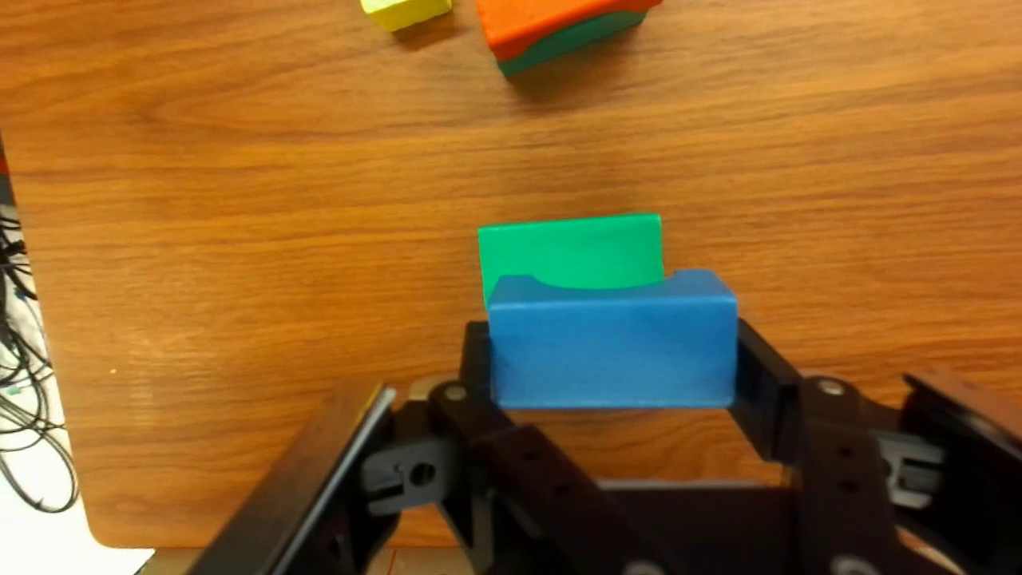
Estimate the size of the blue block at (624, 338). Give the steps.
True size ≈ 6.2 cm
Edges: (491, 340), (737, 338)
Apparent size = √((737 - 491)² + (340 - 338)²) = 246 px
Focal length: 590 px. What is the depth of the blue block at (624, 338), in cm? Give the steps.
Distance = focal length × true size / apparent size = 590 × 6.2 / 246 = 14.9 cm
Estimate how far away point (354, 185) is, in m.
0.263
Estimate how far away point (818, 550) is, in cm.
7.1
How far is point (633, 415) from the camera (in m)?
0.269
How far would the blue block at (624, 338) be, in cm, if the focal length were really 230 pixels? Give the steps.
Distance = focal length × true size / apparent size = 230 × 6.2 / 246 = 5.8 cm
